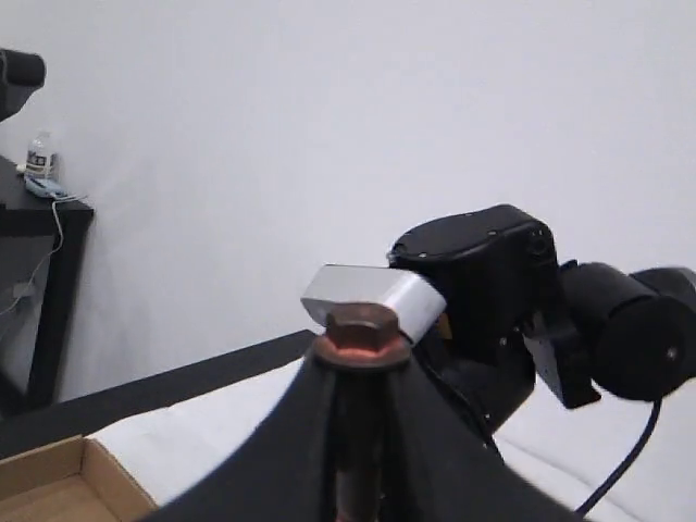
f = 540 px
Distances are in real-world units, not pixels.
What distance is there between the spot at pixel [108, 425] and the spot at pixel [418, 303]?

54.1 centimetres

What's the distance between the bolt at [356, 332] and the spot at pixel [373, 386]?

1.1 centimetres

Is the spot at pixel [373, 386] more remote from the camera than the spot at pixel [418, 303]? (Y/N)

N

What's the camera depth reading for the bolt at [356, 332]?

10.7 centimetres

